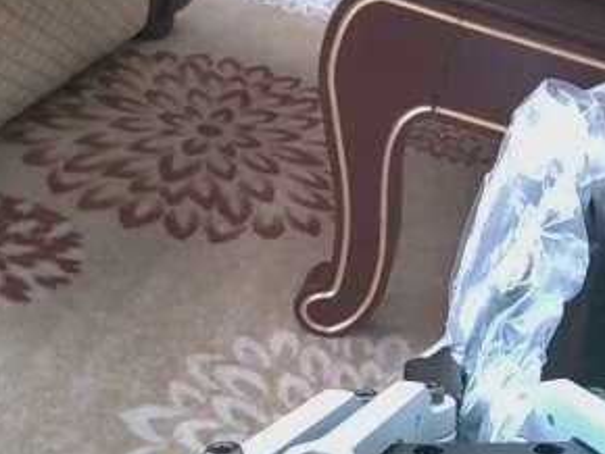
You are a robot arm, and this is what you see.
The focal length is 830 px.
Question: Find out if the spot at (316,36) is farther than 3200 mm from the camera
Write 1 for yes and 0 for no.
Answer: 0

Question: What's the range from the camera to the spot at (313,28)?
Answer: 174.3 cm

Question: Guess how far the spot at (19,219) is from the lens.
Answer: 103.0 cm

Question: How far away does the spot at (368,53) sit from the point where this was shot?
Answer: 76.9 cm

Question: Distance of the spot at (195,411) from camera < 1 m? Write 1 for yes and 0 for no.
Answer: 1

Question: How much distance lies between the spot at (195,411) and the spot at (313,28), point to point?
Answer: 109.8 cm

